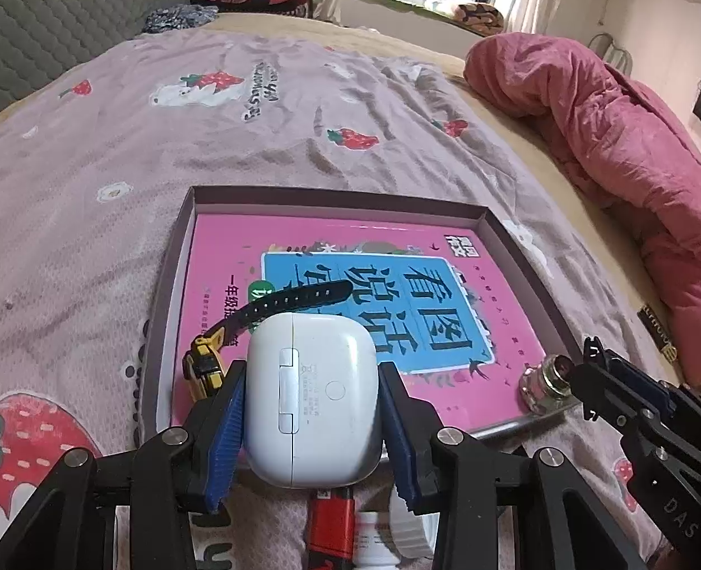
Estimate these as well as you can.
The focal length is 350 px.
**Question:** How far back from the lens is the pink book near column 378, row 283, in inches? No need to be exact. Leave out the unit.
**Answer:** 11

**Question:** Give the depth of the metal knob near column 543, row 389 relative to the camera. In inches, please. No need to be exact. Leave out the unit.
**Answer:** 8

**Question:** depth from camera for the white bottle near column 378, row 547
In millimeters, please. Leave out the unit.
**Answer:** 140

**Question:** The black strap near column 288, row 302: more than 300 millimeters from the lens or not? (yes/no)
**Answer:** no

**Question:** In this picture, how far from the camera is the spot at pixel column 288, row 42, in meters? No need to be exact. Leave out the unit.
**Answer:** 0.71

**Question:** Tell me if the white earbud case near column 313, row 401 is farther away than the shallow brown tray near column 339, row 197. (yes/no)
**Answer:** no

